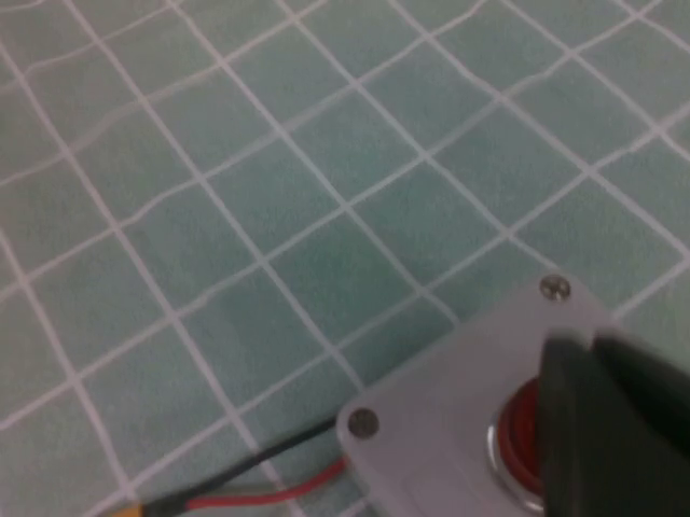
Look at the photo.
Where along the depth axis is point [105, 127], counting from the camera? -> 300 millimetres.
How far does point [125, 310] lie from the point of view of this shot? -> 254 millimetres.
From this vantage point, how far off is point [609, 61]? -> 291 millimetres.
What's the front-to-back distance from point [271, 392] to point [443, 21], relative to the camera? -> 79 millimetres.
How far does the camera sit from point [510, 58]? -> 297 millimetres.
How far apart, point to point, are point [609, 61] and point [125, 310]? -> 233 millimetres.
